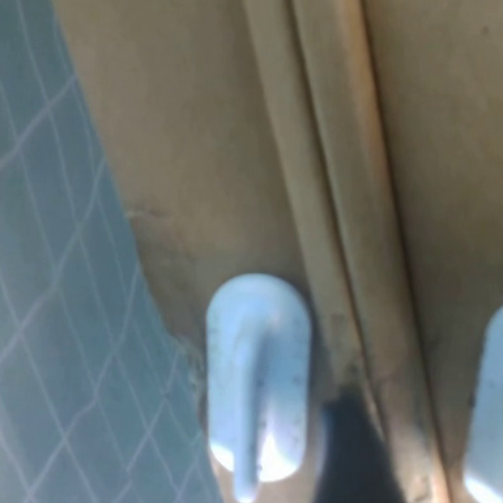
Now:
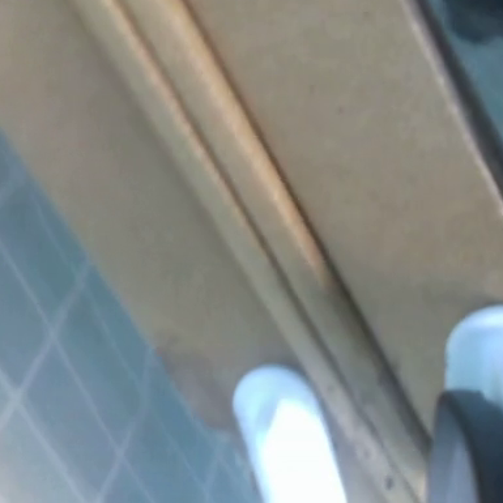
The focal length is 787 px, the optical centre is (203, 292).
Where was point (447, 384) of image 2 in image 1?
moved
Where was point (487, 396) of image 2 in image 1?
moved
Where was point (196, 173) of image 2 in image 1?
out of view
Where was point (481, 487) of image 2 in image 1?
on the gripper
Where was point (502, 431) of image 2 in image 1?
on the gripper
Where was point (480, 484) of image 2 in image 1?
on the gripper
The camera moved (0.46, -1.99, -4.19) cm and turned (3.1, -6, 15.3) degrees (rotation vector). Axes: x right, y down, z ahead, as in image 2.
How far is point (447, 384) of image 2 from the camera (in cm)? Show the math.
In image 1: it moved, so can't triangulate
Depth ≈ 11.4 cm
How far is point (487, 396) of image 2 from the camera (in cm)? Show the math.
In image 1: it moved, so can't triangulate
Depth ≈ 11.0 cm
